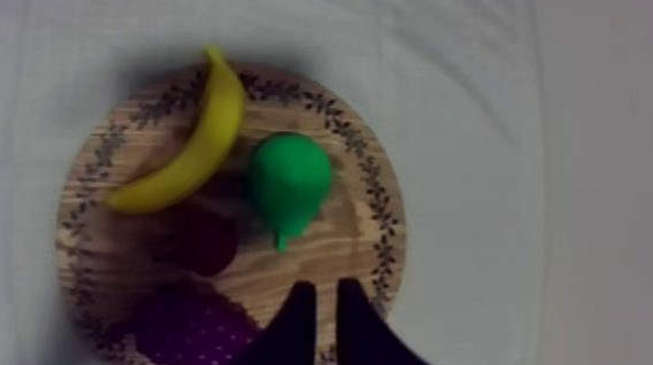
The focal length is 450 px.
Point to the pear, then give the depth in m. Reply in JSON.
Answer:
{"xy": [289, 181], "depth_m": 0.338}

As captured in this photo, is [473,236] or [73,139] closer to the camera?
[73,139]

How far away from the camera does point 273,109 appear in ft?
1.23

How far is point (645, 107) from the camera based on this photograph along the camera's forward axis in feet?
1.24

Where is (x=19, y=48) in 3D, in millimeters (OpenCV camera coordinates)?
(-252, -110, 295)

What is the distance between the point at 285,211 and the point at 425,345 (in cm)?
22.0

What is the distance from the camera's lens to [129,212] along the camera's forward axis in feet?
1.09

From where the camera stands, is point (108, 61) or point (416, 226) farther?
point (416, 226)

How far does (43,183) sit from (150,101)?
0.362 ft

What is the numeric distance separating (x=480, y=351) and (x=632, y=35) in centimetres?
39.1

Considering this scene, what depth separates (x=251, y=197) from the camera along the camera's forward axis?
37.0cm

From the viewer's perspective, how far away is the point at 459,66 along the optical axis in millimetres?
444

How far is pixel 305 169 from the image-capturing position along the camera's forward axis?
0.34m

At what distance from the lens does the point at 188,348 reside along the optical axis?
1.005ft

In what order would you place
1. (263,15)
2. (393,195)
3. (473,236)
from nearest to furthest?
1. (263,15)
2. (393,195)
3. (473,236)

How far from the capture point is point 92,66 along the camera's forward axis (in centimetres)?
32.0

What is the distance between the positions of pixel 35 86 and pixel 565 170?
544 millimetres

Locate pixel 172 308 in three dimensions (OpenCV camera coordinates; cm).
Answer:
(-11.3, 9.2, 30.7)
